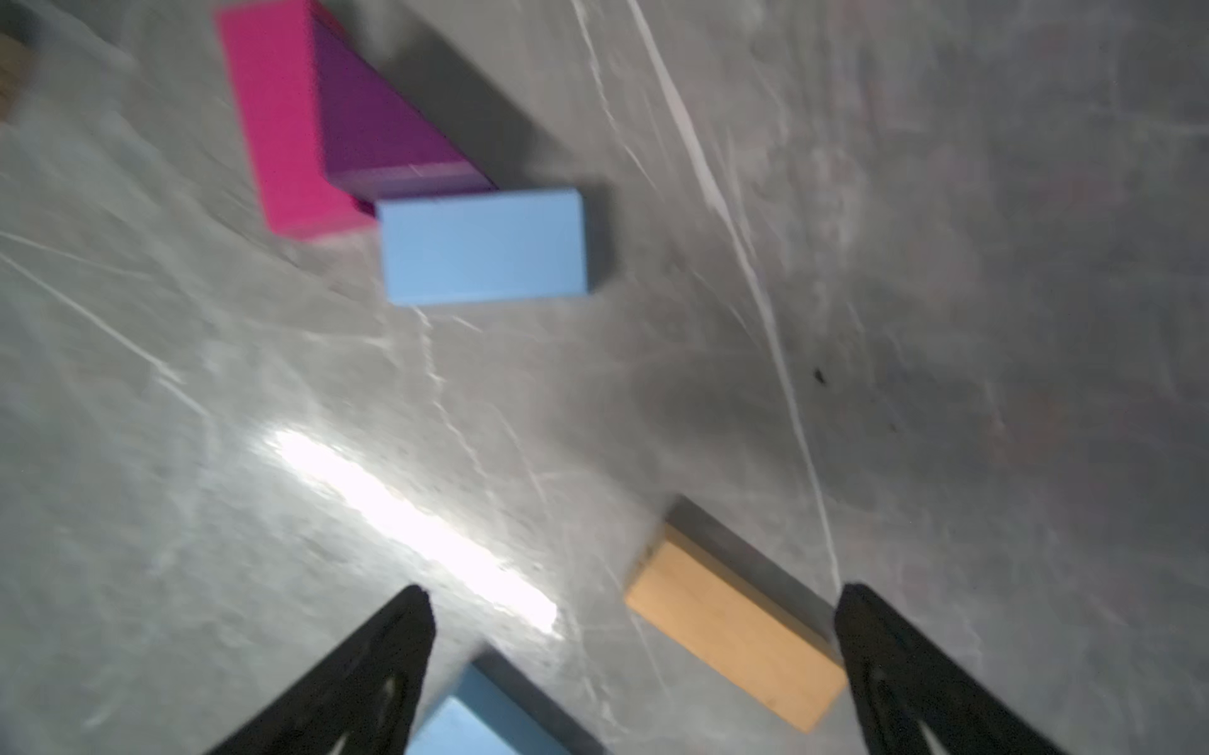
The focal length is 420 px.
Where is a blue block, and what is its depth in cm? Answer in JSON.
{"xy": [480, 247], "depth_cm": 12.9}
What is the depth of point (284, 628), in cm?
15.3
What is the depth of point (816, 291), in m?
0.145
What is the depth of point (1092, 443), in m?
0.149
